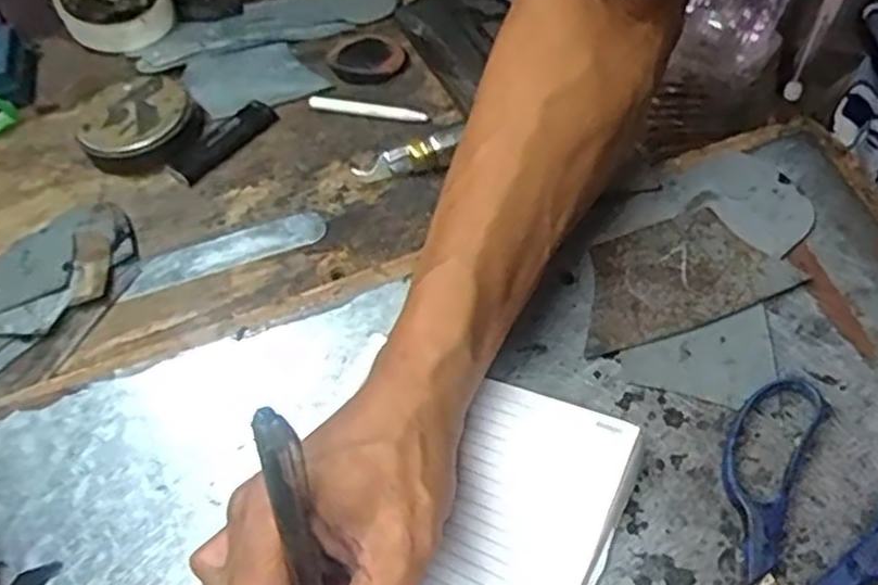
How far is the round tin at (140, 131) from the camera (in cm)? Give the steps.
Endpoints: (92, 163), (182, 86)
Physical size ≈ 8.2 cm
Apparent size = √((182 - 92)² + (163 - 86)²) = 118 px
Focal length ≈ 760 px
Depth = focal length · physical size / apparent size = 760 · 8.2 / 118 = 52.8 cm
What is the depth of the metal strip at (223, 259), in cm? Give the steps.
Endpoints: (133, 280), (326, 221)
Physical size ≈ 12.4 cm
Apparent size = √((326 - 133)² + (280 - 221)²) = 202 px
Depth = focal length · physical size / apparent size = 760 · 12.4 / 202 = 46.7 cm
